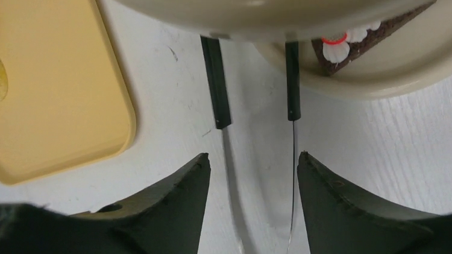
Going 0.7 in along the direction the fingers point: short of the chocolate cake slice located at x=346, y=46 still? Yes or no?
yes
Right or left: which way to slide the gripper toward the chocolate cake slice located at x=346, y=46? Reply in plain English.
Right, as far as I can tell.
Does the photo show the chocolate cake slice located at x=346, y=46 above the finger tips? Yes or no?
Yes.
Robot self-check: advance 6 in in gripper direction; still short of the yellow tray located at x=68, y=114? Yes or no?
no
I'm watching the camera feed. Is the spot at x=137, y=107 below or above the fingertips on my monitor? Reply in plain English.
The spot at x=137, y=107 appears above the fingertips in the camera image.
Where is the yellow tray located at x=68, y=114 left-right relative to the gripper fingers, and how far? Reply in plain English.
It's 7.2 in left.
